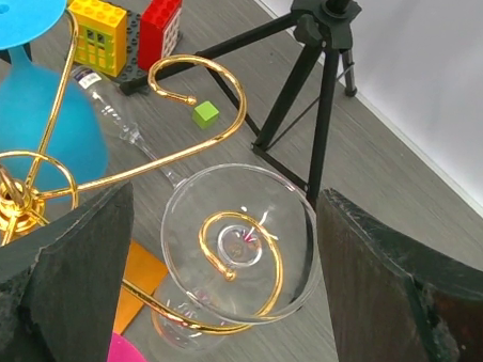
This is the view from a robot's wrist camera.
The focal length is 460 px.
Should the hand be moved left or right to match up with the tripod?
Right, that's it.
Along the gripper's forward direction, how far do the fingertips have left to the tripod? Roughly is fine.
260 mm or so.
